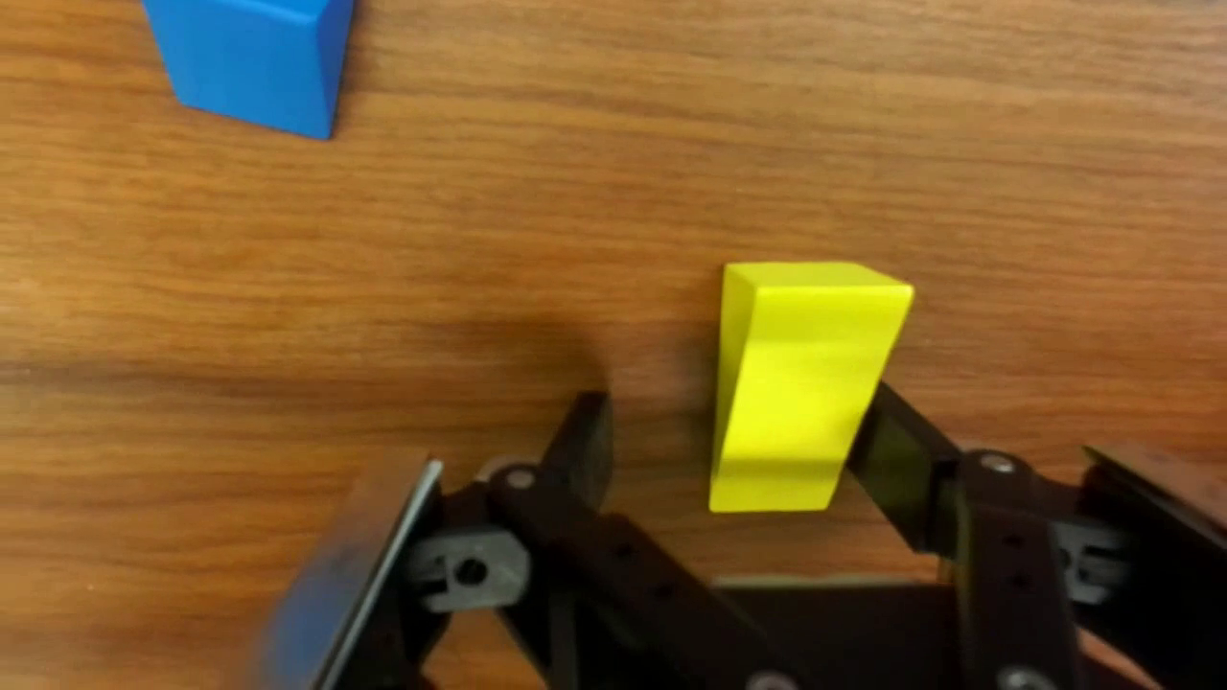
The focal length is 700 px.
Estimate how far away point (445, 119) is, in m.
0.16
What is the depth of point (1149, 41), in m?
0.16
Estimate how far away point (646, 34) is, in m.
0.15
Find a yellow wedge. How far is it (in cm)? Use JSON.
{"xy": [805, 393], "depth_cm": 15.1}
